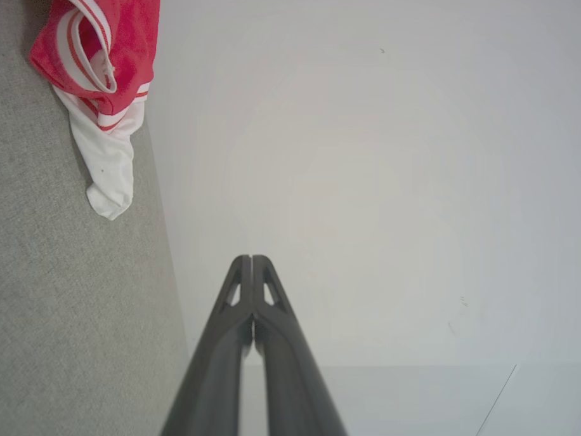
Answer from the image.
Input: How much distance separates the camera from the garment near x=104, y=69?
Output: Approximately 15.2 cm.
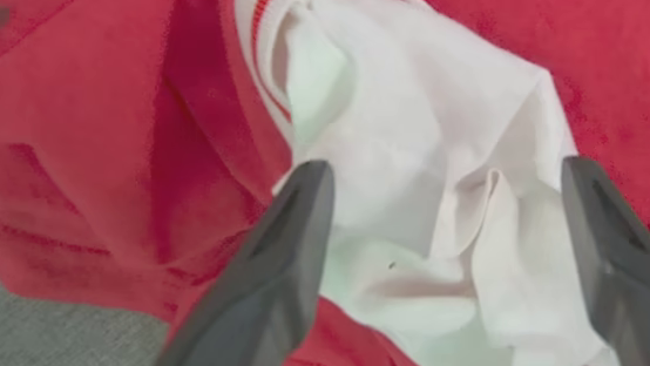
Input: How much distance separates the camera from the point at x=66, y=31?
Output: Approximately 12.5 cm.
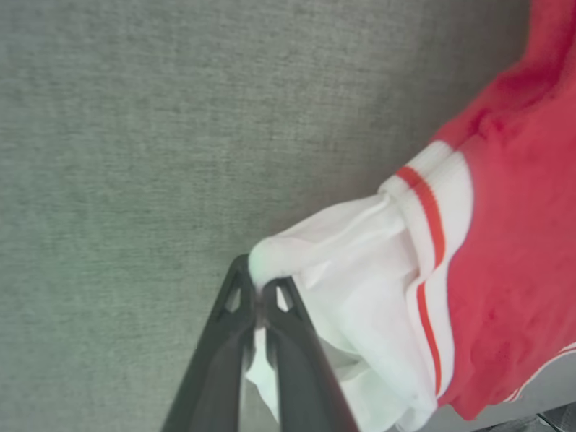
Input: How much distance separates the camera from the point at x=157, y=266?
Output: Approximately 10.8 cm.
